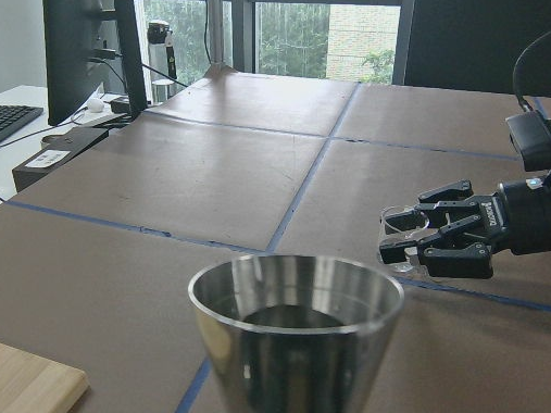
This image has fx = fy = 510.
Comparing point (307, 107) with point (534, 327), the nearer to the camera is point (534, 327).
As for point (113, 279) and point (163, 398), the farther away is point (113, 279).
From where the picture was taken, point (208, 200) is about 73 centimeters away.
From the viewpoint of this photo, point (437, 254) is 50 centimeters away.
